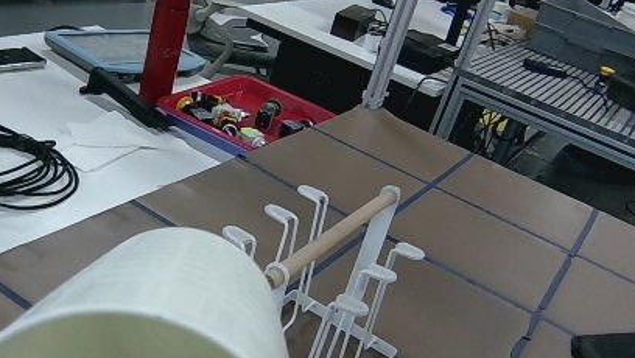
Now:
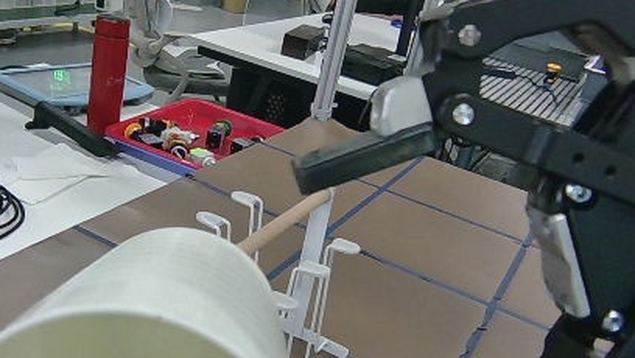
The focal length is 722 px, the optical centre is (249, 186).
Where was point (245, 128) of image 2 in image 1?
[294, 109]
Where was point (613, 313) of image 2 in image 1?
out of view
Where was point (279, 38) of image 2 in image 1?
[329, 16]
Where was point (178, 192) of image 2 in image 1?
[231, 173]
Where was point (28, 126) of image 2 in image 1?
[82, 91]
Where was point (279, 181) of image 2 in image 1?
[331, 169]
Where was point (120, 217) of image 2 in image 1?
[175, 194]
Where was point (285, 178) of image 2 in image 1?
[337, 166]
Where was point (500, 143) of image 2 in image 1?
moved
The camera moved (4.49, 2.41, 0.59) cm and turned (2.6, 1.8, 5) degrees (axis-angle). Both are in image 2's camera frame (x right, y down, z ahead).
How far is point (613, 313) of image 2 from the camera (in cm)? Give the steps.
Match in image 1: out of view, so can't triangulate
Depth by eye: about 19.4 cm
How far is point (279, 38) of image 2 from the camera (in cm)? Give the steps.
Match in image 1: (329, 16)
Lens distortion: small
Without the rotation = (329, 16) rotated by (-2.6, -1.8, -5) degrees = (292, 45)
Disparity in x = 292 - 279 = 13 px
Pixels from centre = 292 - 249 = 43 px
Depth = (focal length * move right - pixels from centre * move ahead) / disparity = (722 * 4.49 - 43 * 0.59) / 13 = (3241.78 - 25.37) / 13 = 3216.41 / 13 = 247.4 cm
